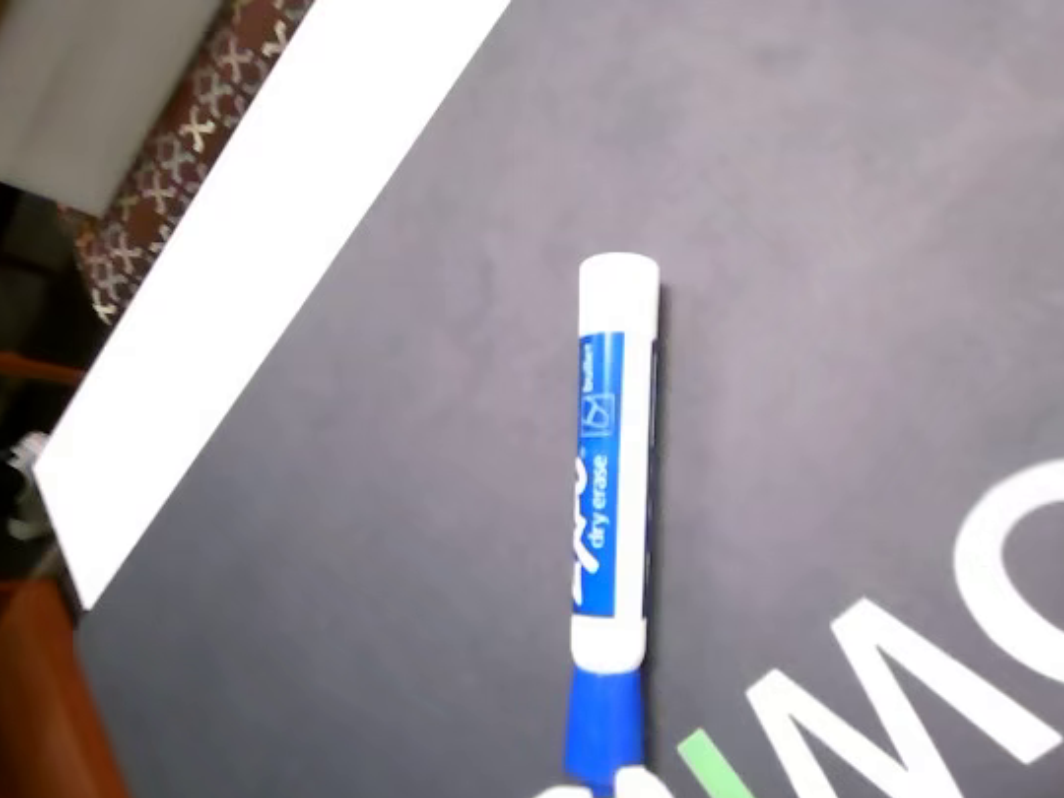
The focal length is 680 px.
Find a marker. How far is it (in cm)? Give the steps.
Position in the image: (619, 284)
Endpoints: (574, 524), (647, 526)
Size in the image = sqrt((647 - 574)^2 + (526 - 524)^2) = 73 px
Actual size: about 1.6 cm
Depth = focal length * actual size / size in the image = 680 * 1.6 / 73 = 14.9 cm
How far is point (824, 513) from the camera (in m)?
0.14
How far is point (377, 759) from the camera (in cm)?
20.0
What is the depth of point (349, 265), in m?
0.21
